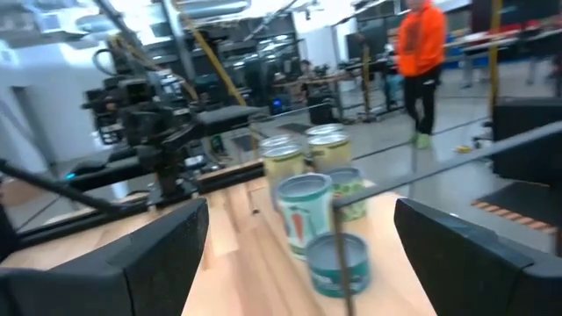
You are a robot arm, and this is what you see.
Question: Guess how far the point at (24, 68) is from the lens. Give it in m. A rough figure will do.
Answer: 3.99 m, roughly.

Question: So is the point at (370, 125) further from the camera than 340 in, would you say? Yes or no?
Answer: No

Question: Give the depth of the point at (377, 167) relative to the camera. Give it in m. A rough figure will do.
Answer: Approximately 2.88 m.

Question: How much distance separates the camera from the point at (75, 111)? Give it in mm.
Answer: About 4369 mm from the camera.

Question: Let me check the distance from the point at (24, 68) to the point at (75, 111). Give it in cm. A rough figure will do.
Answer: Roughly 81 cm.

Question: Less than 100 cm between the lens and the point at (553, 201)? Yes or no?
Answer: No

